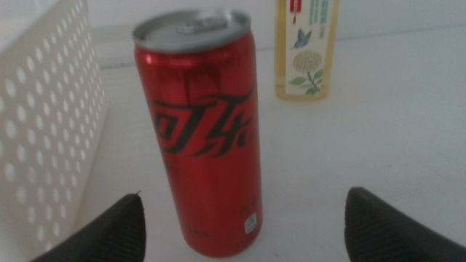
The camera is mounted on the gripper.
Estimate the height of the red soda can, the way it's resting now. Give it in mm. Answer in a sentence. Its top is 145 millimeters up.
